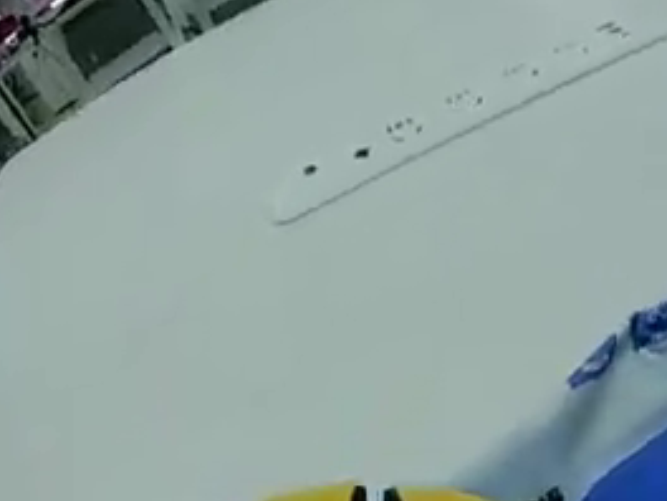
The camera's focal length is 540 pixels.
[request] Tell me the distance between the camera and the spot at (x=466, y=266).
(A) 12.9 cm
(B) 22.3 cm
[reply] (B) 22.3 cm
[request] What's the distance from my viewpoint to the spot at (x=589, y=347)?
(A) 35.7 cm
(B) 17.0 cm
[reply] (B) 17.0 cm
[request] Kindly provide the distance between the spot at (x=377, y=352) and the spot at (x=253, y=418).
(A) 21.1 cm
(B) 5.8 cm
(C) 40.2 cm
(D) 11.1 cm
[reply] (B) 5.8 cm
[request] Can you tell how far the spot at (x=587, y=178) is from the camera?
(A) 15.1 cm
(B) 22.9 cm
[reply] (B) 22.9 cm
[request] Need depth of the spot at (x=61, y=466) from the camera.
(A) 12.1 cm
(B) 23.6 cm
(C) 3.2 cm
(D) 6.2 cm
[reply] (B) 23.6 cm
